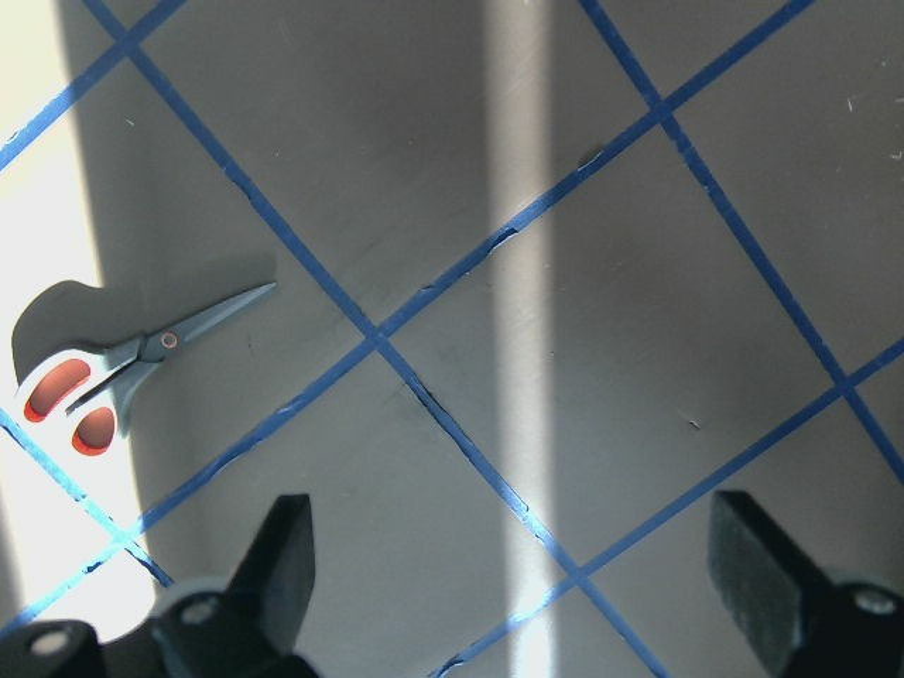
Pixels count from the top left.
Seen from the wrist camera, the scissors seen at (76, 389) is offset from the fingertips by 27.4 centimeters left.
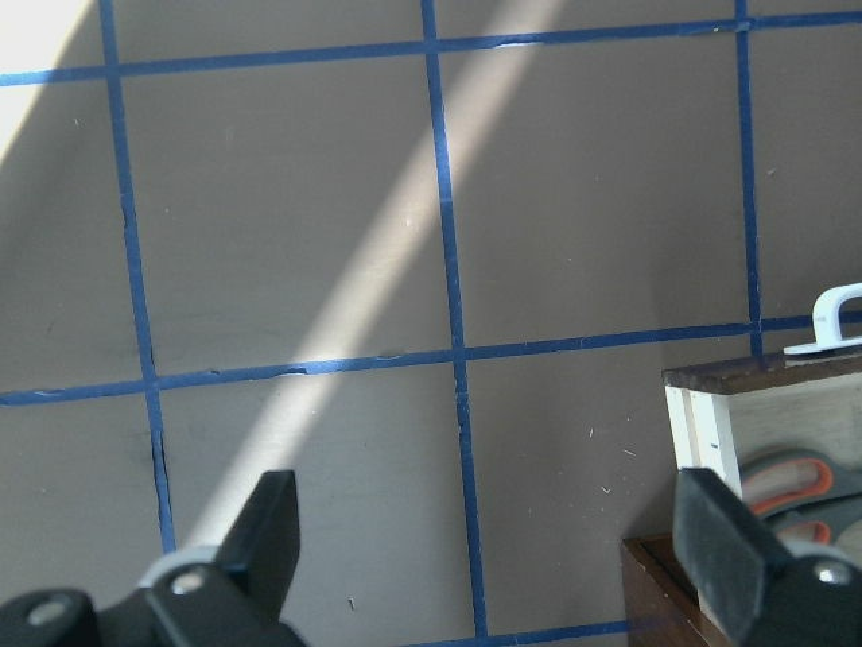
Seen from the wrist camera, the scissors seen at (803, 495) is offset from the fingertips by 20.2 centimeters right.
